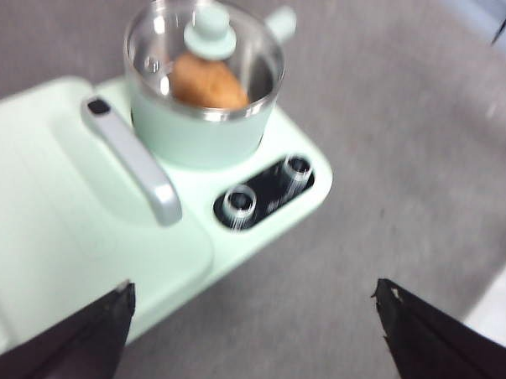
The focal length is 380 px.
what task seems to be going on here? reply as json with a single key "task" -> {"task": "using a gripper with a small electric cooker, maybe to cook or handle food"}
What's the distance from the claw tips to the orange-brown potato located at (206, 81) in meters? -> 0.292
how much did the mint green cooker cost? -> can't tell from the photo
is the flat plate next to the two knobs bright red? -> no, it's black
